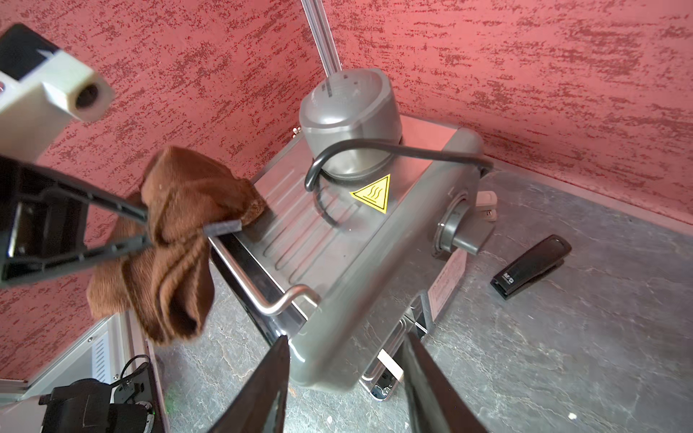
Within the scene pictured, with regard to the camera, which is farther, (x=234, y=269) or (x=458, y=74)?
(x=458, y=74)

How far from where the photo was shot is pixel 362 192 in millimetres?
179

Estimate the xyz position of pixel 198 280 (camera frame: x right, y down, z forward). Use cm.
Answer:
(-10.0, 4.4, 16.9)

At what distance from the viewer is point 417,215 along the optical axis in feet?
0.530

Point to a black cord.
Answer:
[411,152]

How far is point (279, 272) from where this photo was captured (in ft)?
0.530

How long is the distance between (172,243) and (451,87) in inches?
20.18

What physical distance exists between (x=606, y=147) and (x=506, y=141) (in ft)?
0.451

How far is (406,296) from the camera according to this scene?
0.186 meters

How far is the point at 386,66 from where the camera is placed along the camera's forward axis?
22.03 inches

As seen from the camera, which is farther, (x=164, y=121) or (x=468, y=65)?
(x=164, y=121)

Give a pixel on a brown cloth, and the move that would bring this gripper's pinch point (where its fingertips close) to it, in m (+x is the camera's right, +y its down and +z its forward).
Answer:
[175, 269], offset (-0.112, -0.015, 0.068)

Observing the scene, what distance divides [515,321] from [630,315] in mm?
125

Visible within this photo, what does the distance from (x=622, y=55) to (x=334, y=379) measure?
44.4 cm

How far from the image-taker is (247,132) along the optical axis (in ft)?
2.050

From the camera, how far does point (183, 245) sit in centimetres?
16.6

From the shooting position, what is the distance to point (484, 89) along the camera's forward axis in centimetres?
42.8

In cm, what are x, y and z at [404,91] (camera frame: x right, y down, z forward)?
(14.7, -26.5, 57.0)

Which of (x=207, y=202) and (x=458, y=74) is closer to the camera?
(x=207, y=202)
